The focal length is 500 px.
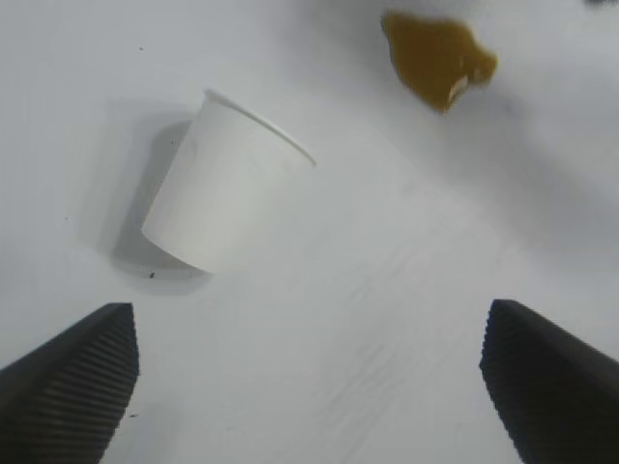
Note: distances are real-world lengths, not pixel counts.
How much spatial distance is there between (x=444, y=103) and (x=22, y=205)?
24.7cm

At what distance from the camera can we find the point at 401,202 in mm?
300

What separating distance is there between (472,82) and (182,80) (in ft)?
0.581

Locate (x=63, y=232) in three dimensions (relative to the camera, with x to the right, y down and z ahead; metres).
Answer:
(-0.134, 0.007, 0.268)

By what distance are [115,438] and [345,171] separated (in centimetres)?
19.1

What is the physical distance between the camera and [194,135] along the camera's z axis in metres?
0.227

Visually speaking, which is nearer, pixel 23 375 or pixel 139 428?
pixel 23 375

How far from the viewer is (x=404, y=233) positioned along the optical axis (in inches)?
11.74

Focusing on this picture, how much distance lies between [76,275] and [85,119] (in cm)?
8.5

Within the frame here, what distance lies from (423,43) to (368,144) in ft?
0.242

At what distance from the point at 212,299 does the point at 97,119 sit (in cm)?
11.7

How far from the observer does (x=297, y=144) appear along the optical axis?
231 mm

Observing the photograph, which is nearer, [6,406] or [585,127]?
[6,406]

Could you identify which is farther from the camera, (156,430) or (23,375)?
(156,430)

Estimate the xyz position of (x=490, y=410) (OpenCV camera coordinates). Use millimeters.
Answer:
(104, 113, 298)

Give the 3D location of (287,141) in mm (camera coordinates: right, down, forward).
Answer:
(-13, -36, 229)

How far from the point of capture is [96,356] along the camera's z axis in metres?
0.102

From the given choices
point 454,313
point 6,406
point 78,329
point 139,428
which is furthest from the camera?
point 454,313

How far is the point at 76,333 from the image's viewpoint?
0.101m

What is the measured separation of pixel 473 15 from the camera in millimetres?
320

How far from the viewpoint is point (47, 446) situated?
0.085 metres

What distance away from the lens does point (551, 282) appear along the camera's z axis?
0.310 metres

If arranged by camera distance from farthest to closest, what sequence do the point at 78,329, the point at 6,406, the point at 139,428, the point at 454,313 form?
the point at 454,313
the point at 139,428
the point at 78,329
the point at 6,406
